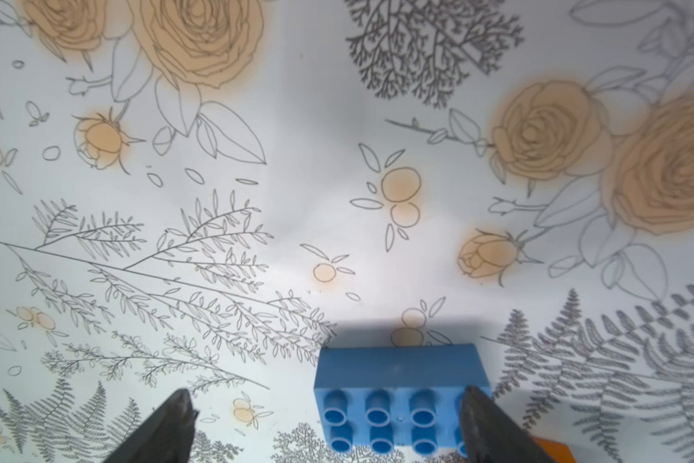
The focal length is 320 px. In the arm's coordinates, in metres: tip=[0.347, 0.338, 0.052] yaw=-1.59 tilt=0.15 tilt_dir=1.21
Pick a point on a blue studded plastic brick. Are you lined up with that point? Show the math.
Blue studded plastic brick: pixel (388, 393)
Where the gripper would land: (337, 320)
Offset right in the picture ≈ 0.021 m
Offset up in the picture ≈ -0.014 m
Picture right, in the arm's axes = (cos(yaw), sin(yaw)) = (cos(-1.59), sin(-1.59)) = (-0.019, -1.000)
Picture up, in the arm's axes = (-sin(yaw), cos(yaw)) = (1.000, -0.019)
Move = offset right * picture right + offset up * picture up = 0.021 * (-0.019, -1.000) + (-0.014) * (1.000, -0.019) = (-0.014, -0.021) m
Target = tip + move = (0.347, 0.338) + (-0.014, -0.021) = (0.333, 0.317) m
Distance to move = sqrt((-0.014)^2 + (-0.021)^2) = 0.025 m
Lined up (within 0.02 m)? 0.025 >= 0.02, so no
